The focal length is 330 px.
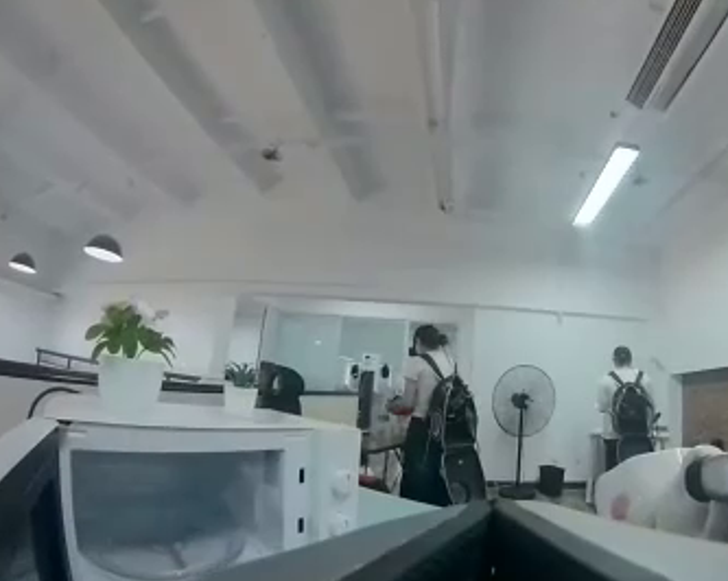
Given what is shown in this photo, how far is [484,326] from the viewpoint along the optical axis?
3792mm

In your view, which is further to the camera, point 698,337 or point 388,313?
point 388,313

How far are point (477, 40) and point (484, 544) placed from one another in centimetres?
285.1

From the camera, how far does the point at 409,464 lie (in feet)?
6.293

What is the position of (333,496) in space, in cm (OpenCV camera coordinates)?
(-6.6, 32.0, 48.1)

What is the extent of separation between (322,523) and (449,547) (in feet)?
1.639

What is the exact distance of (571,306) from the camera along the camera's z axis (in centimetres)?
349.4

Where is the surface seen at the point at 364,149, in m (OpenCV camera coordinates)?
(-0.057, -1.568, 3.692)

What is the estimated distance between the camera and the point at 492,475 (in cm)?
314.8

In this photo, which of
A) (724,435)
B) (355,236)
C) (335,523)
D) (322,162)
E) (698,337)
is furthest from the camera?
(355,236)

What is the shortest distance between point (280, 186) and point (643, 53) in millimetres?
4307

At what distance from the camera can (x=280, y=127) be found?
3587 mm

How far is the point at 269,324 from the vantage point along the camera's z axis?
17.524 ft

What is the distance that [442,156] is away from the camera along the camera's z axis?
10.460 feet

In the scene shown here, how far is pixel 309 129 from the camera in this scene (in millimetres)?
3537

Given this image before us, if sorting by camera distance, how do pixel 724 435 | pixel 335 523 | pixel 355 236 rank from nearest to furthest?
pixel 335 523 → pixel 724 435 → pixel 355 236

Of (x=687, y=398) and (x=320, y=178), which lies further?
(x=320, y=178)

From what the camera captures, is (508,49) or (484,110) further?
(484,110)

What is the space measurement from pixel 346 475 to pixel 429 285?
12.172ft

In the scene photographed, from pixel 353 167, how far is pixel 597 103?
2715 mm

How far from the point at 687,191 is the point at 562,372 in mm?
2611

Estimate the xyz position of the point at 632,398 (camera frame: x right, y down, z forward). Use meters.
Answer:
(1.971, 0.812, 1.821)

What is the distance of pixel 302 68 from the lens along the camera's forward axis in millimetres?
2808
